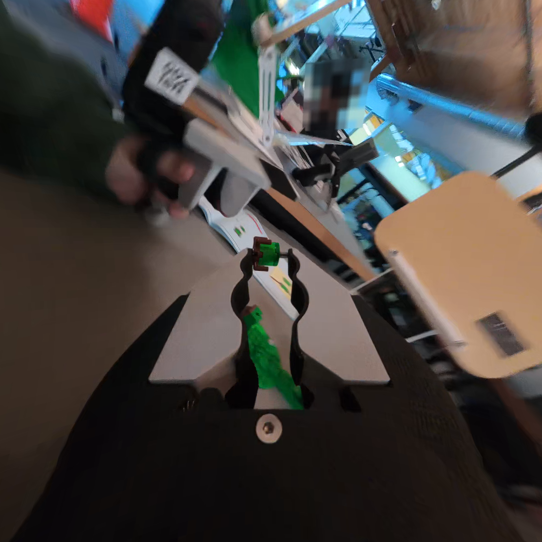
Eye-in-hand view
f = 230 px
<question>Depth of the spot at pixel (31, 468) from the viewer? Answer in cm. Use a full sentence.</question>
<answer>Relative to the camera, the spot at pixel (31, 468) sits at a depth of 10.9 cm.</answer>
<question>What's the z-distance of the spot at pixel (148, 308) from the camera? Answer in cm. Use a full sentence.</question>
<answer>From the viewpoint of this photo, the spot at pixel (148, 308) is 19.5 cm away.</answer>
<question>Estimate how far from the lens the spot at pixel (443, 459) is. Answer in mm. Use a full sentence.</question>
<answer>Along the camera's viewing axis, the spot at pixel (443, 459) is 48 mm out.</answer>
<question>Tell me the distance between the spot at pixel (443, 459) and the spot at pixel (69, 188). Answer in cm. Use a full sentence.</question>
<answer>A string stretched from the spot at pixel (443, 459) to the spot at pixel (69, 188) would measure 28.6 cm.</answer>
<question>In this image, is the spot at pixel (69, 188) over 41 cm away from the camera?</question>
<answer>No.</answer>
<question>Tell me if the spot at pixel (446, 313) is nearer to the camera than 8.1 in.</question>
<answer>No.</answer>
